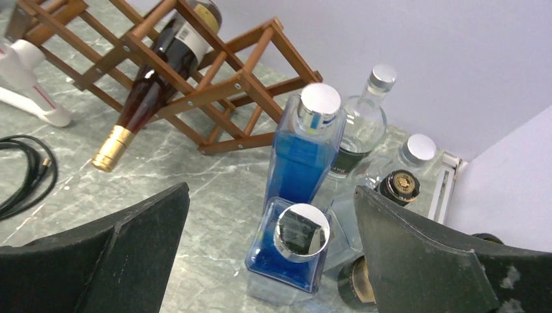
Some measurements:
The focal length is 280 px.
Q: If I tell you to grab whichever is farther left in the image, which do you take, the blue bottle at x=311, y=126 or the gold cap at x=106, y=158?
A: The gold cap
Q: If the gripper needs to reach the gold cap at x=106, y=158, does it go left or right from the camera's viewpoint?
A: Left
